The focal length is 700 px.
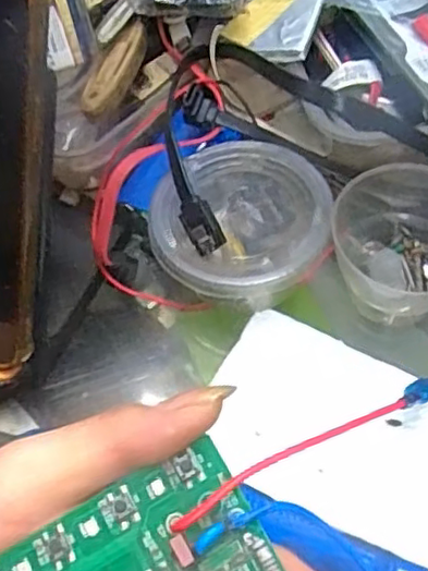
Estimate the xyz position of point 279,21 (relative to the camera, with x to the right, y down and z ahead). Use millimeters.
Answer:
(31, -126, 325)

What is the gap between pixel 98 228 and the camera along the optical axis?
30.5 cm

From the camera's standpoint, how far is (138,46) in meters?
0.332

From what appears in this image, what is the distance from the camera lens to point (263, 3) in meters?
0.335

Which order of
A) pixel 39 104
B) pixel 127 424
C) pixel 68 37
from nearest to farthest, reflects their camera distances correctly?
1. pixel 127 424
2. pixel 39 104
3. pixel 68 37

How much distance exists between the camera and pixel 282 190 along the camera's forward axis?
313 millimetres

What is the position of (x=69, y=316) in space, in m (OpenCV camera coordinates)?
(-0.066, 0.014, 0.317)

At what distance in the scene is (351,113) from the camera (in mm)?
320

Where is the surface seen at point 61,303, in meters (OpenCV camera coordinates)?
(-0.069, 0.008, 0.318)

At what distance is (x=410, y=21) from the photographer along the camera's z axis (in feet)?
1.013

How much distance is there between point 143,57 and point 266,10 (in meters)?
0.065

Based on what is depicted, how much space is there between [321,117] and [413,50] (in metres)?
0.054

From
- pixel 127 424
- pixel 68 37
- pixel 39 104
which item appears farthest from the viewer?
pixel 68 37

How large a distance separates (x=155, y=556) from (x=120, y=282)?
14.1cm

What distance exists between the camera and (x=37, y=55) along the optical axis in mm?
223

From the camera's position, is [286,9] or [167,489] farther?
[286,9]

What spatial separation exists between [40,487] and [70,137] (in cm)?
17.4

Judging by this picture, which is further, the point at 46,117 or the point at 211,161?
the point at 211,161

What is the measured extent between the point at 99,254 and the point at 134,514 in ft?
0.437

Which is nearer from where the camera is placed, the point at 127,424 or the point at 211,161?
the point at 127,424

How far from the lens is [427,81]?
0.295 metres

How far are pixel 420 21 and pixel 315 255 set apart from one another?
0.391 feet

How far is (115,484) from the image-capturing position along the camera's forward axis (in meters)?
0.213
